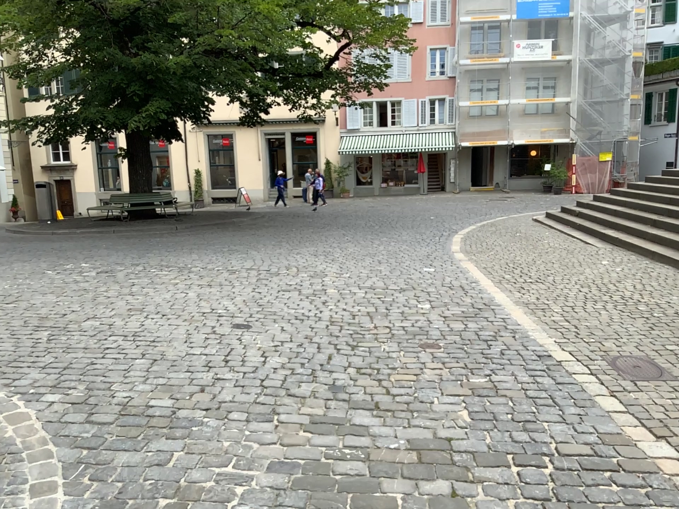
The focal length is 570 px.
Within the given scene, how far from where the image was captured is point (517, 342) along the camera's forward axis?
4828mm

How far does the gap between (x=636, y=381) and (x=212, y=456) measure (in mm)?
2922

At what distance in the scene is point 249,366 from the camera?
13.8 ft

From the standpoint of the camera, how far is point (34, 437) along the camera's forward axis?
307cm

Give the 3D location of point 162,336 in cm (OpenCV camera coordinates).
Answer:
(-148, 71, 489)

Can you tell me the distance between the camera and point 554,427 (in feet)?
10.7

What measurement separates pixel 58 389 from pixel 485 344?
3.26 metres

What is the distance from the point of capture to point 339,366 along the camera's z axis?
167 inches

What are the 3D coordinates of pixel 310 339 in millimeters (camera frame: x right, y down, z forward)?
(-201, 723, 4859)

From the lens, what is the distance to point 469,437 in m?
3.13

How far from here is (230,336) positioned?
16.1 ft

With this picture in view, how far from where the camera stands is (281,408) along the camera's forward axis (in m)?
3.50

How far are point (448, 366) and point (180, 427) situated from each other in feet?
6.67

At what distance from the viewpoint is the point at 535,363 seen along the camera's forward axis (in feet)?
14.2

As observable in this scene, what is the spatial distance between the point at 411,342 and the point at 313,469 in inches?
87.2

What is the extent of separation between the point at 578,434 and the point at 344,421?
4.29 ft

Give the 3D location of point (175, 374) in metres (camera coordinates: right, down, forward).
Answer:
(-1.12, 0.84, 4.02)
